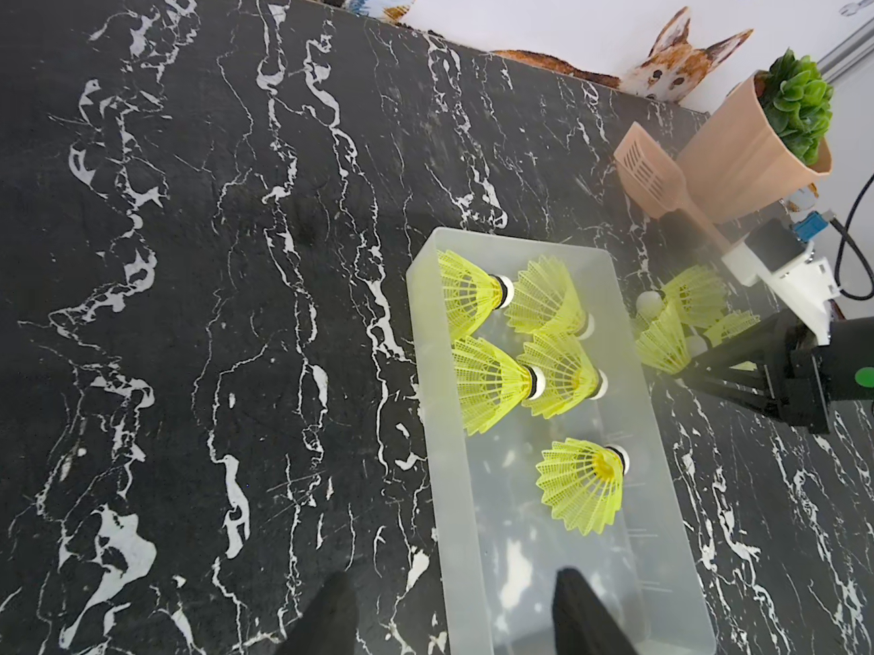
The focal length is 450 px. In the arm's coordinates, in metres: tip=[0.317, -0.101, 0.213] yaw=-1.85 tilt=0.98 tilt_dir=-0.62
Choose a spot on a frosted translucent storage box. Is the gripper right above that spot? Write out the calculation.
Frosted translucent storage box: pixel (505, 547)
Spot straight below the gripper: (301, 571)
Offset right in the image ~ 0.137 m
Offset up in the image ~ 0.013 m
Image right, in the arm's axes = (cos(yaw), sin(yaw)) = (cos(-1.85), sin(-1.85)) = (-0.276, -0.961)
Image up, in the arm's axes = (-sin(yaw), cos(yaw)) = (0.961, -0.276)
Move = offset right * image right + offset up * image up = 0.137 * (-0.276, -0.961) + 0.013 * (0.961, -0.276) = (-0.025, -0.135) m
New position = tip + move = (0.317, -0.101) + (-0.025, -0.135) = (0.292, -0.236) m
Length of the move = sqrt((-0.025)**2 + (-0.135)**2) = 0.137 m
Lined up (within 0.02 m)? 0.137 >= 0.02, so no
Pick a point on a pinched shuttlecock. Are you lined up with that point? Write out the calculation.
Pinched shuttlecock: pixel (582, 469)
Spot straight below the gripper: (301, 571)
Offset right in the image ~ 0.185 m
Offset up in the image ~ 0.062 m
Image right, in the arm's axes = (cos(yaw), sin(yaw)) = (cos(-1.85), sin(-1.85)) = (-0.276, -0.961)
Image up, in the arm's axes = (-sin(yaw), cos(yaw)) = (0.961, -0.276)
Move = offset right * image right + offset up * image up = 0.185 * (-0.276, -0.961) + 0.062 * (0.961, -0.276) = (0.009, -0.195) m
New position = tip + move = (0.317, -0.101) + (0.009, -0.195) = (0.326, -0.296) m
Length of the move = sqrt(0.009**2 + (-0.195)**2) = 0.195 m
Lined up (within 0.02 m)? 0.195 >= 0.02, so no
